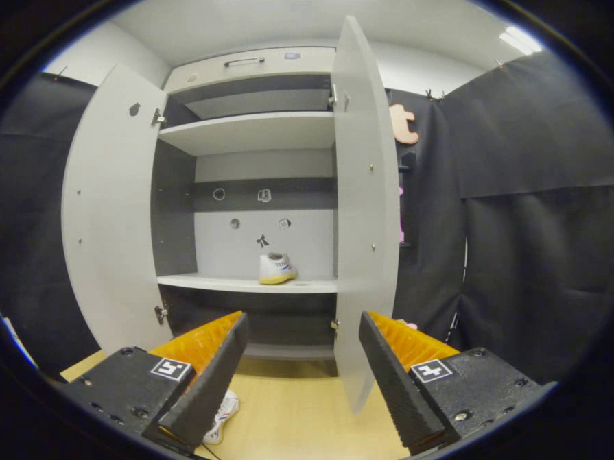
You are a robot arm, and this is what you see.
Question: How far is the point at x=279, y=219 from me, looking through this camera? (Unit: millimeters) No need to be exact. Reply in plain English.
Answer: Maybe 742 millimeters.

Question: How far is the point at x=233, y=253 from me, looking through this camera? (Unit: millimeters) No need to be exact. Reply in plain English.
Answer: Maybe 747 millimeters.

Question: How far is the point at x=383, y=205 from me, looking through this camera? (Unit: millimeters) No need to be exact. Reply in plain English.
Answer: Maybe 203 millimeters.

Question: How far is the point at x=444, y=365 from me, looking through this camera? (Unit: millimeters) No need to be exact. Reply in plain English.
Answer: Maybe 63 millimeters.

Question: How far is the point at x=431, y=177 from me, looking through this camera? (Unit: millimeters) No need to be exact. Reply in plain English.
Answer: Maybe 986 millimeters.

